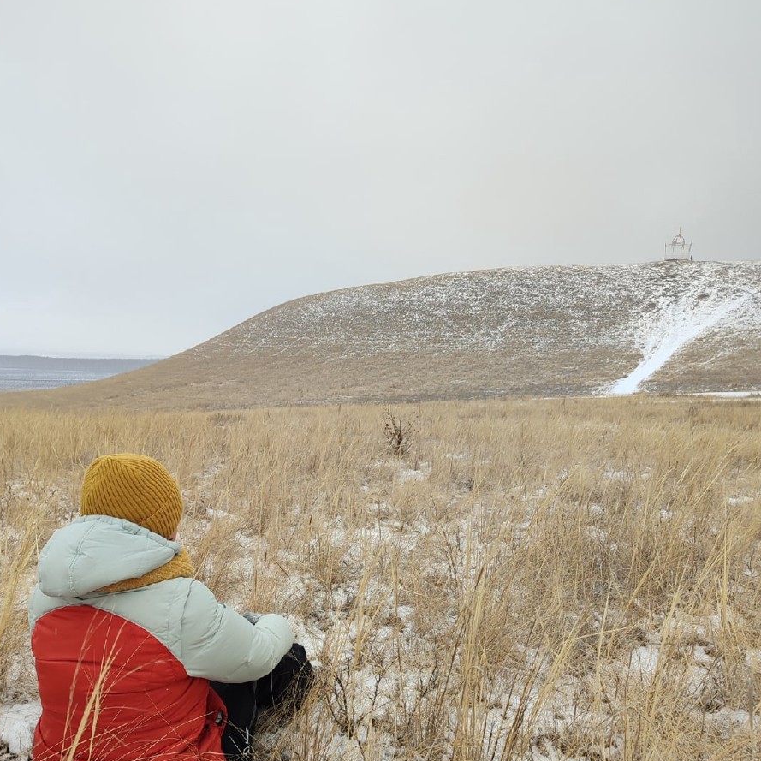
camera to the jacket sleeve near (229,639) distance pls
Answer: ~131.7 cm
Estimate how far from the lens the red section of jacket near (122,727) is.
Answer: ~120.0 cm
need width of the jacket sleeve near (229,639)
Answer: ~15.7 cm
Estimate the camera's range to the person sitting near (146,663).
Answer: ~123.2 cm
